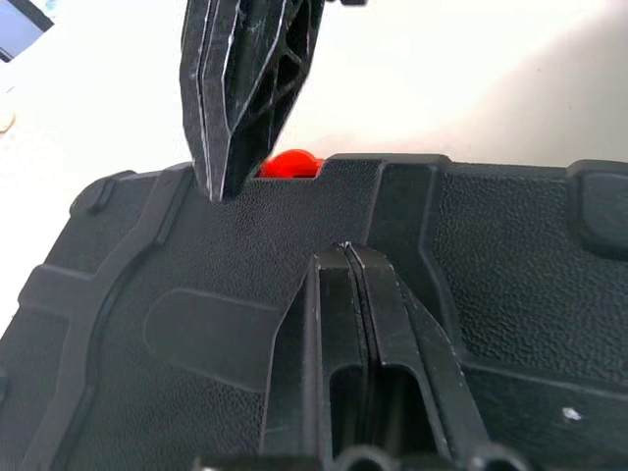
> From where this photo was taken, how far away is the spot at [129, 413], in cm?
The distance from the camera to the spot at [129, 413] is 12.1 cm.
> I want to know how far the spot at [284, 94] is from the camera. Answer in cm.
Measured from the camera, the spot at [284, 94] is 10.0 cm away.
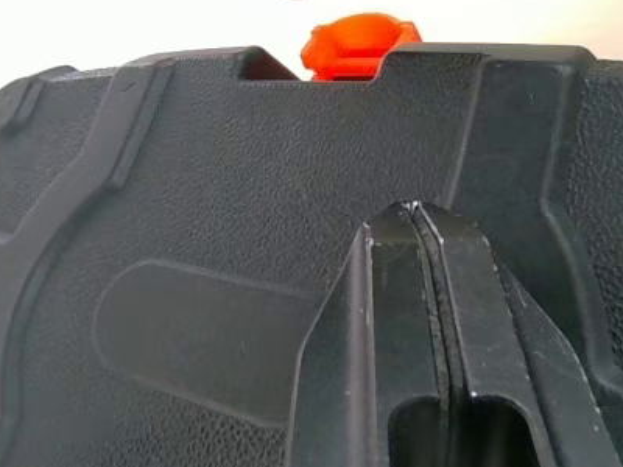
> From where this photo was taken, how far away is the spot at [53, 386], in cm?
The distance from the camera to the spot at [53, 386] is 13.4 cm.
> I want to know how far the spot at [97, 78] is from the camera. Answer in cm.
Measured from the camera, the spot at [97, 78] is 16.9 cm away.
